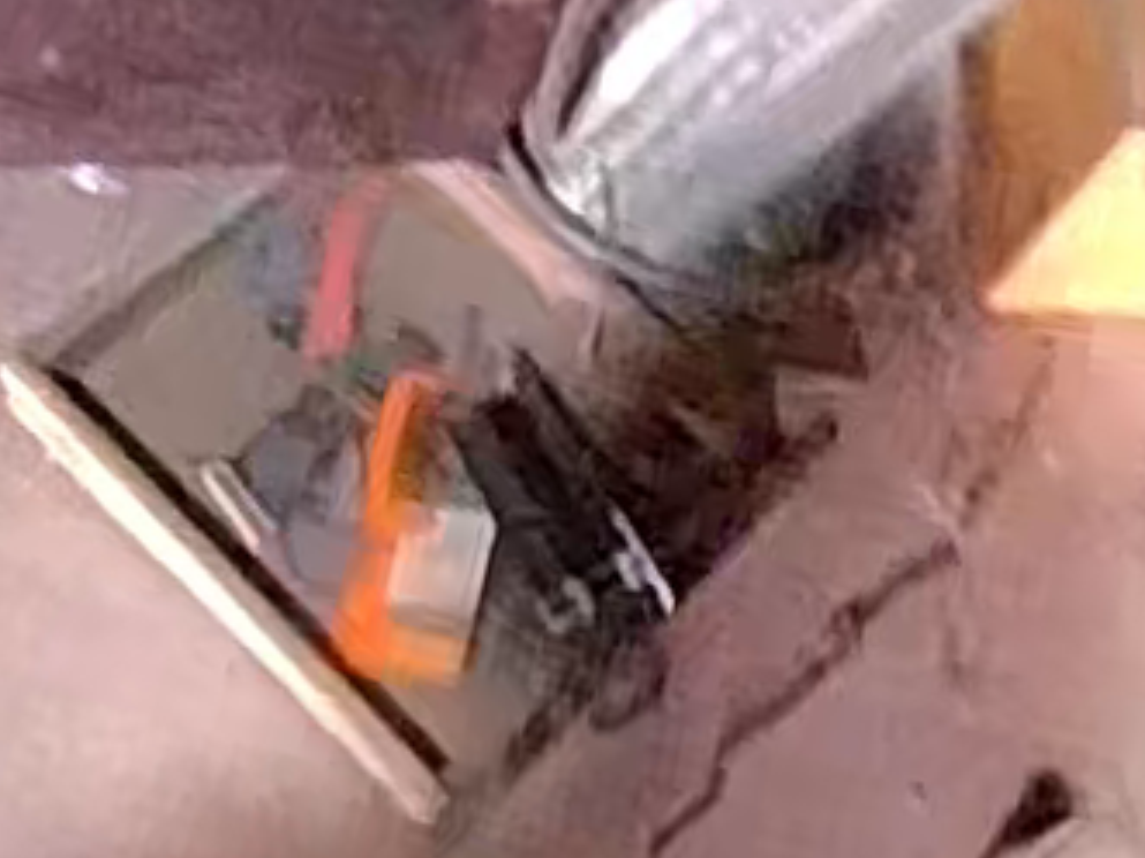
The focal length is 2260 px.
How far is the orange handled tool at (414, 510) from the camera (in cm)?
142.3
